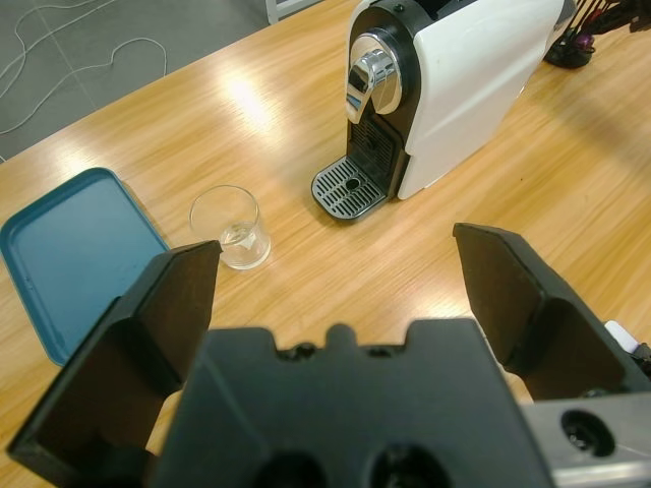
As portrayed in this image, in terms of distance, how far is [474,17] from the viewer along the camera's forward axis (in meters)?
0.236

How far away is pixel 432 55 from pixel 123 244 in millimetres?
403

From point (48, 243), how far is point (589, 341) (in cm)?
53.6

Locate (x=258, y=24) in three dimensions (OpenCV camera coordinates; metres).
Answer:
(-0.398, -1.294, 1.625)

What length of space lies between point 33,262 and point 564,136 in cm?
76.8

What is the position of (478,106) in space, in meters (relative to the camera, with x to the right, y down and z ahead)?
(0.154, -0.166, 0.318)

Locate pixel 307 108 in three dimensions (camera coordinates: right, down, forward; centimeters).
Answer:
(-3.9, -24.4, 47.4)

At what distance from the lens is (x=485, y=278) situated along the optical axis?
0.100 m

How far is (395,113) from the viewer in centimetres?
28.0

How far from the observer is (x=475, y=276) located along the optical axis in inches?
4.18

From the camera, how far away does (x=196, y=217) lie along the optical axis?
326mm

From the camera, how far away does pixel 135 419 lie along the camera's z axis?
75 millimetres

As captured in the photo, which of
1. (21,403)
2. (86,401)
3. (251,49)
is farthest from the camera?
(251,49)

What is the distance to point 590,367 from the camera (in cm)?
6.5

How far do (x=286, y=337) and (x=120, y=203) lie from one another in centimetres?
29.2

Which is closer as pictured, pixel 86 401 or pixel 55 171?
pixel 86 401

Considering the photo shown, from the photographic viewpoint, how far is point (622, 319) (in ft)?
1.185

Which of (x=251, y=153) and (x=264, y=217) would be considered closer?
(x=264, y=217)

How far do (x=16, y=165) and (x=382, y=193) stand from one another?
533 mm

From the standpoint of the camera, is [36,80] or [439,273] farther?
[36,80]

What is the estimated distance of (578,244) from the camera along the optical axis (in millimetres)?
395

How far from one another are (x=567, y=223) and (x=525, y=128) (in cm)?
16.5

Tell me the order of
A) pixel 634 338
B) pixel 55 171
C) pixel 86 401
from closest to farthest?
pixel 86 401 → pixel 634 338 → pixel 55 171
